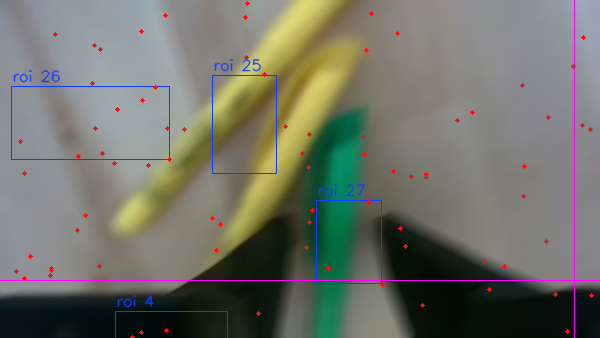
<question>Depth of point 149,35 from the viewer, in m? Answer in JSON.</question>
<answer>{"answer_m": 0.099}</answer>
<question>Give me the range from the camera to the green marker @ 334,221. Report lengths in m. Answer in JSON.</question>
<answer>{"answer_m": 0.098}</answer>
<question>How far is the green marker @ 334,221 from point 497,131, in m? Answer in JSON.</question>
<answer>{"answer_m": 0.068}</answer>
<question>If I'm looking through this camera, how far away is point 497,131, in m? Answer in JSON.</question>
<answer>{"answer_m": 0.108}</answer>
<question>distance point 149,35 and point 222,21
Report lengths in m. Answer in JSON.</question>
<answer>{"answer_m": 0.024}</answer>
